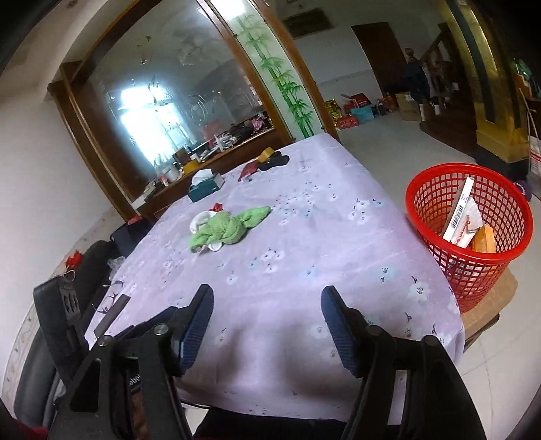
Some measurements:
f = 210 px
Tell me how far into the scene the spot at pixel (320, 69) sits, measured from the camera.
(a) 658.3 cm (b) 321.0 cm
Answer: b
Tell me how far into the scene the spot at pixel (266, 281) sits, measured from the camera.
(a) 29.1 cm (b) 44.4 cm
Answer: a
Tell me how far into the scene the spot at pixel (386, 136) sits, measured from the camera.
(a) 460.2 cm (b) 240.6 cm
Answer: b
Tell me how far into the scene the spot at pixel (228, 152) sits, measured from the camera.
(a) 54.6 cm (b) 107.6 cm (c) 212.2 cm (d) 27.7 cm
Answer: b
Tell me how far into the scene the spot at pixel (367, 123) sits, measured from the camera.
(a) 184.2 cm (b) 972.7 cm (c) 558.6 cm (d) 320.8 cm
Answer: d
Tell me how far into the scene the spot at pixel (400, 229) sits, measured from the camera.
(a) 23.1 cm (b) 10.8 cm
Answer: a
